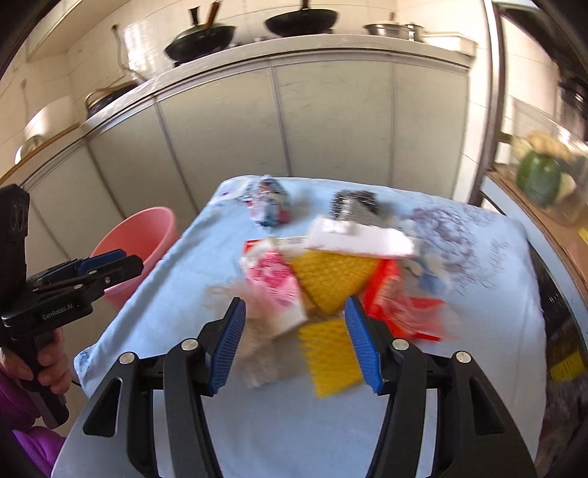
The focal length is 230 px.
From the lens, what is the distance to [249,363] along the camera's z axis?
155 mm

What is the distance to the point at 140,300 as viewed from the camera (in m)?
0.238

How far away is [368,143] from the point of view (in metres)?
0.737

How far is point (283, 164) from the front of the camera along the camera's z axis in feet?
2.535

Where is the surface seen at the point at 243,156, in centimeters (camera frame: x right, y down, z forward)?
(-17.8, -29.9, 73.6)

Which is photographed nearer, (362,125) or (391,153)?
(362,125)

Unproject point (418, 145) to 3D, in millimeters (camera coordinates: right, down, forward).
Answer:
(492, -385, 742)

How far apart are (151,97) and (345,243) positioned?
0.790 meters

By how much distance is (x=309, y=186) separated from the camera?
355mm

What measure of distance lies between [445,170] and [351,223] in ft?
3.092

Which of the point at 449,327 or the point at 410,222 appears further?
the point at 410,222

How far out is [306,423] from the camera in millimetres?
137

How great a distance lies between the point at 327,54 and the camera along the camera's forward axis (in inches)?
20.18

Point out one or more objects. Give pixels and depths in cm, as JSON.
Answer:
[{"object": "desk", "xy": [183, 279], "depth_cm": 26.6}]

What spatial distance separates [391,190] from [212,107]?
61.5 centimetres

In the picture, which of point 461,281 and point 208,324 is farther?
point 461,281

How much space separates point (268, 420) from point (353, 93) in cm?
81.6

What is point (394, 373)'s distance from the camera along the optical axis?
64 millimetres
